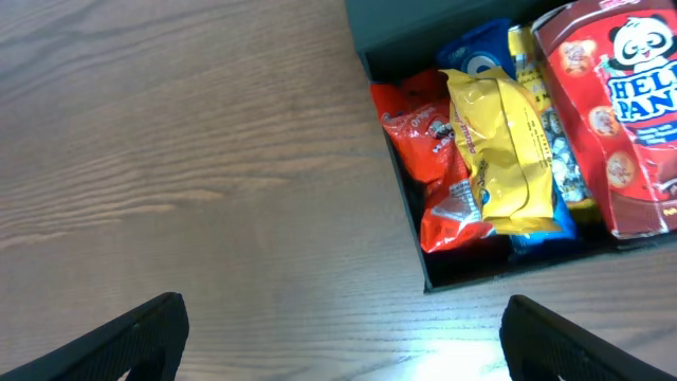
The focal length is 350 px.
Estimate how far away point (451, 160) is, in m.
0.249
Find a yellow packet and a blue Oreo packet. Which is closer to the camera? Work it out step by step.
Yellow packet: at (501, 142), depth ≈ 21.4 cm
Blue Oreo packet: at (478, 52), depth ≈ 25.2 cm
Depths: 21.4 < 25.2
Closer to the camera: yellow packet
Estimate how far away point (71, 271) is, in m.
0.407
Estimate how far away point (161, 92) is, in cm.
39.0
